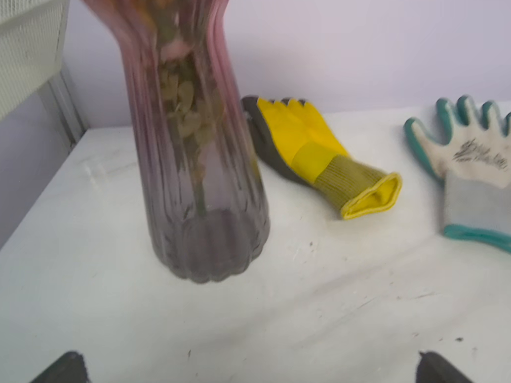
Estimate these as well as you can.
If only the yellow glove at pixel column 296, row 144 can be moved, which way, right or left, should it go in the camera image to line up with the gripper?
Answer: left
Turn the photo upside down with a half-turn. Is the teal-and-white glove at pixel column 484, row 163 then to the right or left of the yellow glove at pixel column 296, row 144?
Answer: left
